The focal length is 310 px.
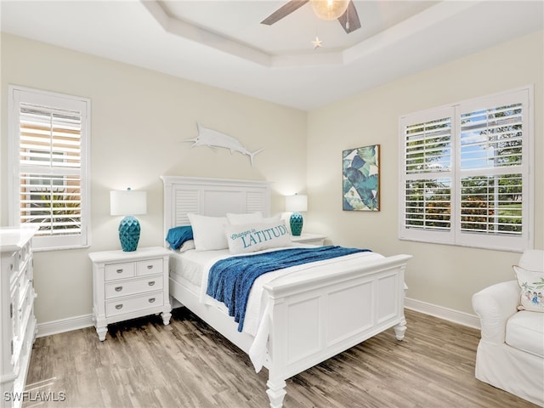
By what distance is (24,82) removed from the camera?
2.87 metres

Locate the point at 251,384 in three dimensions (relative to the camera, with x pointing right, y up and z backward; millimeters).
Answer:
(-146, -1263, -2166)

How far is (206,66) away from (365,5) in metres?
1.76

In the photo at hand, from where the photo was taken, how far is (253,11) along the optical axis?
2678 mm

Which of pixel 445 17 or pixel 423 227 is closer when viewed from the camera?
pixel 445 17

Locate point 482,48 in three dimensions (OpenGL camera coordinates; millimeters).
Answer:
(2068, 1525, -3045)

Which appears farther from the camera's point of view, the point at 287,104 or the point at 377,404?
the point at 287,104

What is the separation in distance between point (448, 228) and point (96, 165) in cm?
378

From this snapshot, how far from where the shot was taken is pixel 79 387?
6.99 ft

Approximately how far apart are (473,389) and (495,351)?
298mm

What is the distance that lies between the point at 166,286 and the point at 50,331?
3.65 feet

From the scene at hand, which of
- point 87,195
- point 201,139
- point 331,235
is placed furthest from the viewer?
point 331,235

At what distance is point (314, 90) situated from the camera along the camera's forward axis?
417 centimetres

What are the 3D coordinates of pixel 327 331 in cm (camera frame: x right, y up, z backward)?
(40, -92, -222)

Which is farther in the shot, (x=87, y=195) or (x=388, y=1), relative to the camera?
(x=87, y=195)

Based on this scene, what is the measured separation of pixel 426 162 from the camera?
11.6ft

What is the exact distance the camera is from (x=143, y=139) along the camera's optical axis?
3.50m

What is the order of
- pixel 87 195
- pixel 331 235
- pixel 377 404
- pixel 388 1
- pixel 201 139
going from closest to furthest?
pixel 377 404, pixel 388 1, pixel 87 195, pixel 201 139, pixel 331 235

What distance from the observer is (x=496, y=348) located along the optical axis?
213 cm

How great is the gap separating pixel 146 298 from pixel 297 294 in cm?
180

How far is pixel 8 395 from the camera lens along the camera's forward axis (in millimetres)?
1480

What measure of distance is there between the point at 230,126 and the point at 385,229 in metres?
2.46

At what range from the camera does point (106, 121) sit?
3.27 meters
